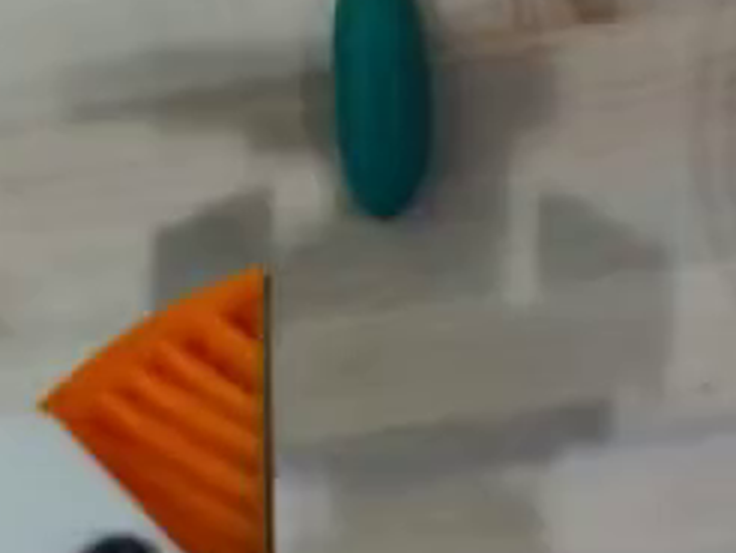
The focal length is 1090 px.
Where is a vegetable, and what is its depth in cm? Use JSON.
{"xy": [381, 79], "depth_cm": 37.6}
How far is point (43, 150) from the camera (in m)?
0.41
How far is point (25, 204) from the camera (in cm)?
41.2
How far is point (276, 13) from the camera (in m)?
0.41
